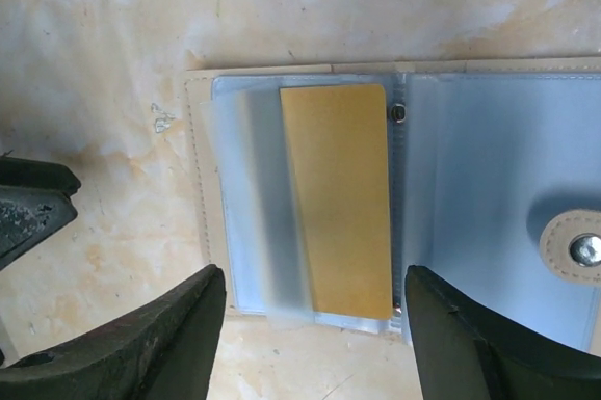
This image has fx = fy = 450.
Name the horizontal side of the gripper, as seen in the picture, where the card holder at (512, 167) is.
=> right
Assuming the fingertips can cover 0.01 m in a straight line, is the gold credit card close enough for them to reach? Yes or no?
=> no
